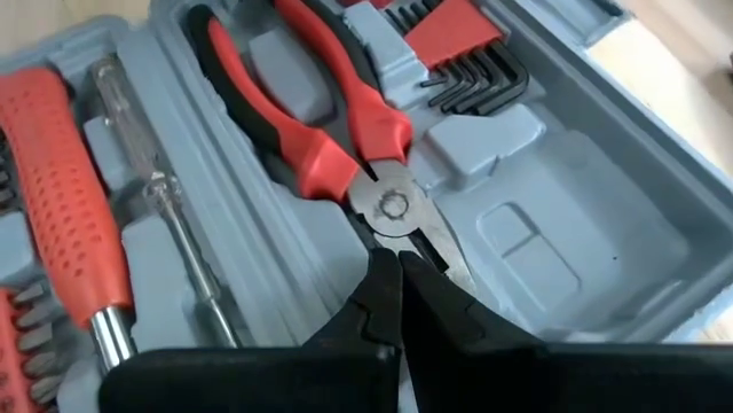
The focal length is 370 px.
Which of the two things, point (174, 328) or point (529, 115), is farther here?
point (529, 115)

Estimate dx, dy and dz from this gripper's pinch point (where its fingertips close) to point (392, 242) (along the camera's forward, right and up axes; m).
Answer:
(0.010, -0.002, 0.007)

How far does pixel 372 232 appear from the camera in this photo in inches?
4.74

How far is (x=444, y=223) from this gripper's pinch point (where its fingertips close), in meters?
0.023

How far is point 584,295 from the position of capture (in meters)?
0.127

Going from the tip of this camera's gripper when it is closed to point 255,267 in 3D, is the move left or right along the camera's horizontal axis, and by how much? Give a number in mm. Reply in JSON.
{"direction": "left", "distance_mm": 45}

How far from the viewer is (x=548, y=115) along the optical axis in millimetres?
152

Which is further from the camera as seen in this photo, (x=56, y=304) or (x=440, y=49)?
(x=440, y=49)

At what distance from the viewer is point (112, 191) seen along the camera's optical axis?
128 mm

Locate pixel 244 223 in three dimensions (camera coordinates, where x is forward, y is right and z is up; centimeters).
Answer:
(11.8, -3.9, -0.5)

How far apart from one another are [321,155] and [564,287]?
0.095 metres

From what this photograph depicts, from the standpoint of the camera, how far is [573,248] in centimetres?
13.3

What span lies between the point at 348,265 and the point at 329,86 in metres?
0.069

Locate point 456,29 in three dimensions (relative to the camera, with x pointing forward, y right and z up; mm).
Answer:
(153, 37, 74)

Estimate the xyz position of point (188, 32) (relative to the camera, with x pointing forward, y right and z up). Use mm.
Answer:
(149, -72, 71)

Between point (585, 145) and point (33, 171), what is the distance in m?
0.200

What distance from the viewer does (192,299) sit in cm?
11.3

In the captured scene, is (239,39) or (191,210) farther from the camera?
(239,39)

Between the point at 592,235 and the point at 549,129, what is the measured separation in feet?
0.149

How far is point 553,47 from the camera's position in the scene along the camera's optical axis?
0.149 m

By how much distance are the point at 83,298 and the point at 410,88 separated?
0.129 m

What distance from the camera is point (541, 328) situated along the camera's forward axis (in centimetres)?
12.2

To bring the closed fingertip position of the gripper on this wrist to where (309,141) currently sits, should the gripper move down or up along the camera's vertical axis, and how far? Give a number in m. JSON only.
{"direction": "up", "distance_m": 0.041}

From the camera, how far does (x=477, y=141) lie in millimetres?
133

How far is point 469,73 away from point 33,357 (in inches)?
7.03
